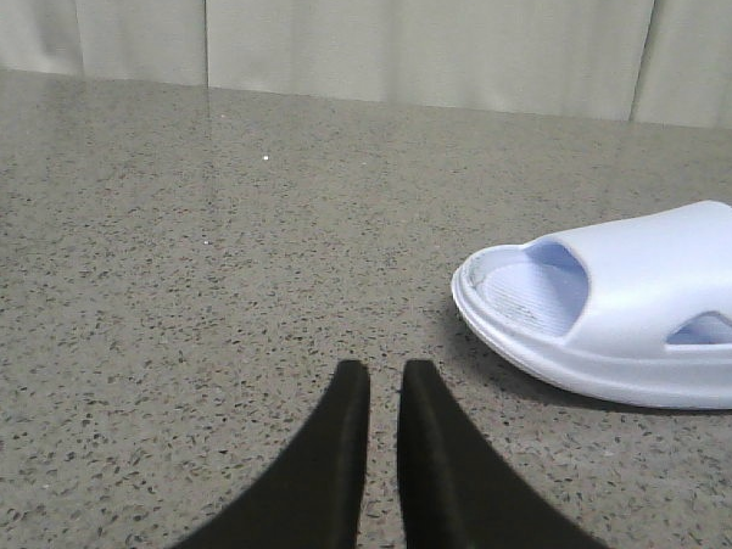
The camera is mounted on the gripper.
The side offset from the fingertips to the slipper near [631, 312] works out to 3.6 inches right.
